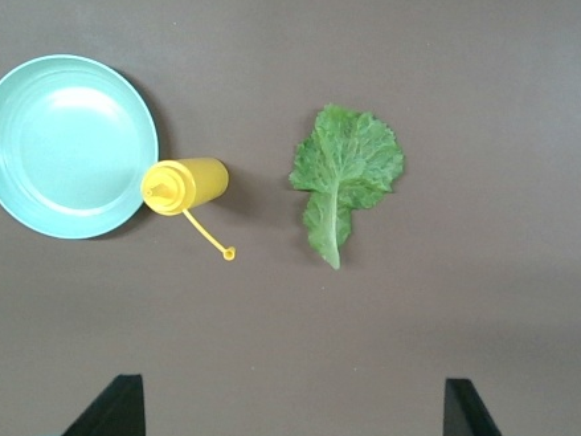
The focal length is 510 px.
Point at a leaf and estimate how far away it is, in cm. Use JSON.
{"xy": [348, 162], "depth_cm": 55.3}
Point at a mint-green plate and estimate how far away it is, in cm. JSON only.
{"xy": [66, 129], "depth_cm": 56.6}
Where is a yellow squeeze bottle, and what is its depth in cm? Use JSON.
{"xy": [175, 184], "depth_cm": 42.5}
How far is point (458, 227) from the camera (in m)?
0.58
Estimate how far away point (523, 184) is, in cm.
57.2
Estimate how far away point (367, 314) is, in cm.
59.4
